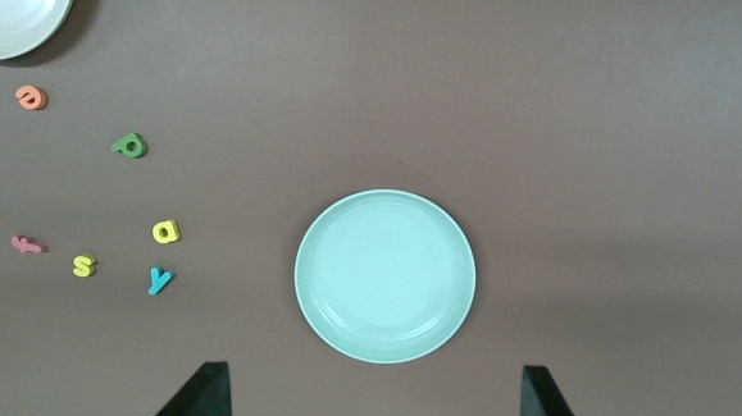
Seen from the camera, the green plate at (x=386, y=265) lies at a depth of 56.1 cm.
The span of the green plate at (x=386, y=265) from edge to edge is 19.8 cm.
